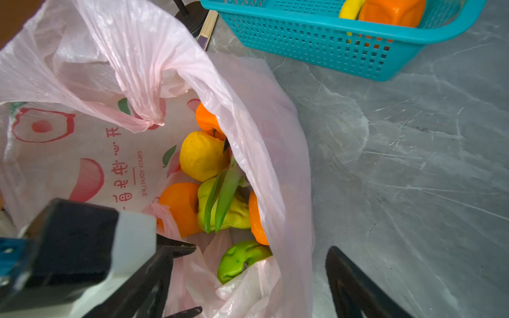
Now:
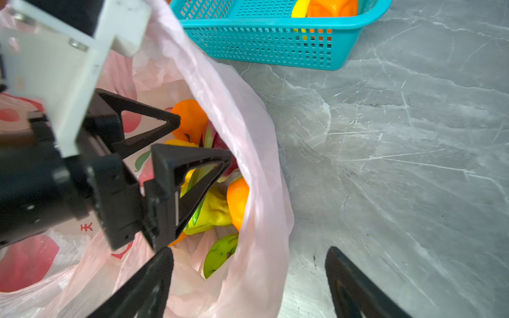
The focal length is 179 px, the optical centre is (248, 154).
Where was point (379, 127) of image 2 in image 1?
[423, 155]
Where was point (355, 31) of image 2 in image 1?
[420, 45]
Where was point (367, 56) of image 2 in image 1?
[422, 71]
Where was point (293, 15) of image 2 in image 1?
[342, 15]
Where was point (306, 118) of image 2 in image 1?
[340, 130]
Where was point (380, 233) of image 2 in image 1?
[405, 270]
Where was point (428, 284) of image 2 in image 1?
out of view
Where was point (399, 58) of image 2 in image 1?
[459, 79]
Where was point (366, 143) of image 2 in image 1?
[405, 170]
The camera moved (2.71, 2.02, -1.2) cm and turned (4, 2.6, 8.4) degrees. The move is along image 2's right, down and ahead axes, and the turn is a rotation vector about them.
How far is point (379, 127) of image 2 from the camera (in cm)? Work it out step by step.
In image 1: (423, 155)
Lens distortion: small
Corrected for the turn = (423, 155) rotated by (-4, -2.6, -8.4) degrees = (407, 143)
Parallax in x = 407 − 379 = 28 px
Pixels from centre = 407 − 248 = 159 px
Depth = (focal length × move right − pixels from centre × move ahead) ÷ parallax = (179 × 2.71 − 159 × (-1.2)) ÷ 28 = (485.09 − (-190.8)) ÷ 28 = 675.89 ÷ 28 = 24.1 cm
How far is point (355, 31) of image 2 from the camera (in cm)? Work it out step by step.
In image 1: (420, 45)
Lens distortion: small, but non-square pixels can throw off triangulation
Estimated depth ≈ 20.7 cm
